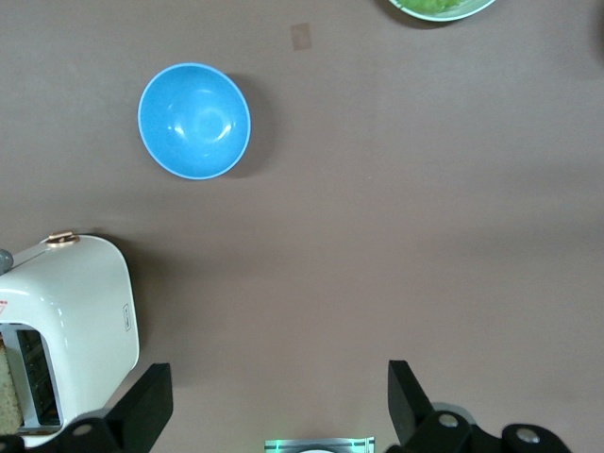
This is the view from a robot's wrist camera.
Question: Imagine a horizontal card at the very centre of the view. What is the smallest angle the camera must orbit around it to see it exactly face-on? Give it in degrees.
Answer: About 16°

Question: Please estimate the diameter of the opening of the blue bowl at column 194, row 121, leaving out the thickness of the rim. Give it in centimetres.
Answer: About 13 cm

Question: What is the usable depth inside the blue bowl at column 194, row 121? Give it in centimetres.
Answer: About 5 cm

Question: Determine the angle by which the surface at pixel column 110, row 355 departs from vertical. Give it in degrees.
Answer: About 2°

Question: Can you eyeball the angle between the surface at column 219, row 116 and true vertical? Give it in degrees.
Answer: About 86°

